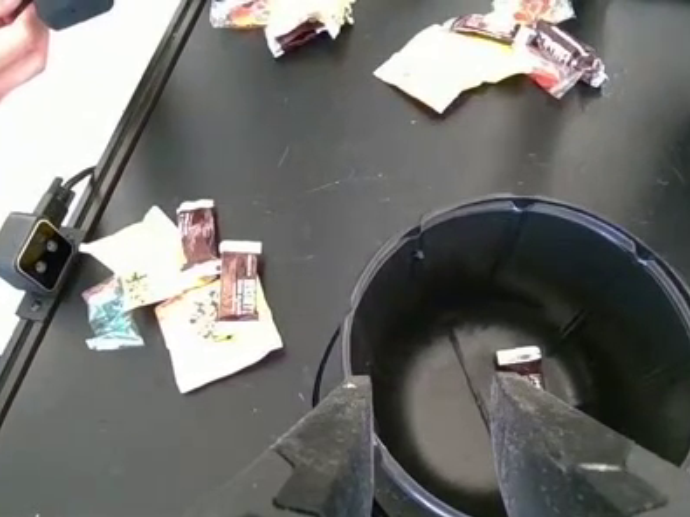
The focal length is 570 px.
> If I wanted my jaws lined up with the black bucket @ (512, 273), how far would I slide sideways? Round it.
8cm right.
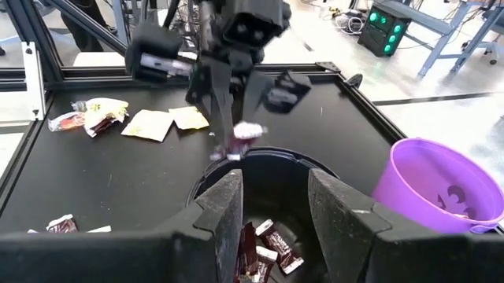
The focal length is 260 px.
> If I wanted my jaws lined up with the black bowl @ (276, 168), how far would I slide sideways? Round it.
2cm right.
